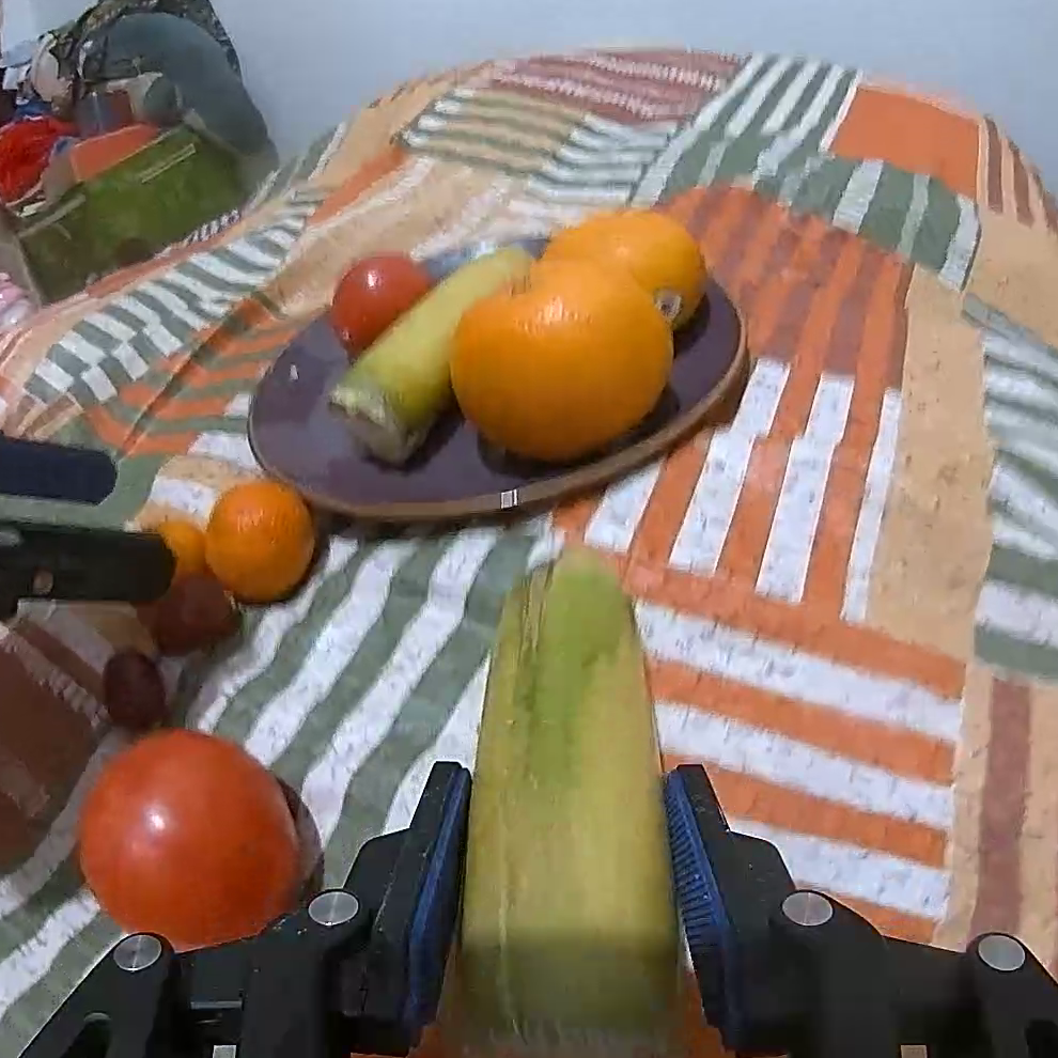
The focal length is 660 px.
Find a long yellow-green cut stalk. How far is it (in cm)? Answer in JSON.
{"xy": [566, 980], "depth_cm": 7.5}
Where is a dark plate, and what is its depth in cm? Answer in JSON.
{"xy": [460, 478], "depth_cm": 20.2}
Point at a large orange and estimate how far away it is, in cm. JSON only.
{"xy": [560, 362], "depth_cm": 16.4}
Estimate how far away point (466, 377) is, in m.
0.177
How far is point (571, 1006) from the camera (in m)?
0.073
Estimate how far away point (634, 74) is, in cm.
41.5
